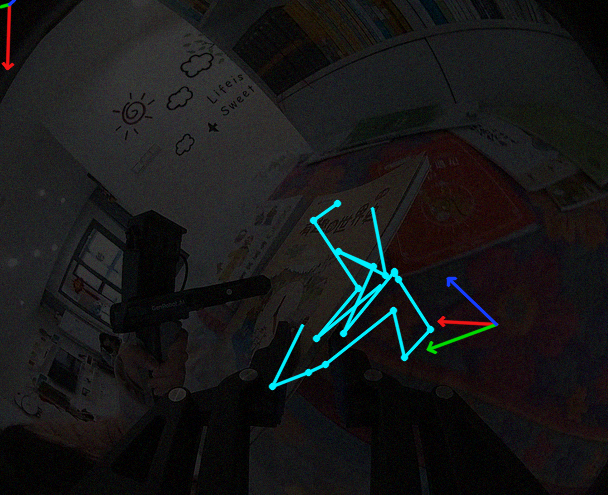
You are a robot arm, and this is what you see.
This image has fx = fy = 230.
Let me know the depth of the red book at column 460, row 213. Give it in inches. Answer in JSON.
{"answer_in": 8}
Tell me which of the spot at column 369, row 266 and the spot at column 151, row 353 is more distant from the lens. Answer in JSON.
{"answer": "spot at column 151, row 353"}
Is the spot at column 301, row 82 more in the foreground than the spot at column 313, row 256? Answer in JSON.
{"answer": false}
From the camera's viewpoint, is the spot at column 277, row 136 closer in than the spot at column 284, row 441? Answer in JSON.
{"answer": false}
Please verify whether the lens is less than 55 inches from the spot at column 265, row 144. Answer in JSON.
{"answer": false}
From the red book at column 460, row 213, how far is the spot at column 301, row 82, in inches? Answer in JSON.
{"answer_in": 22}
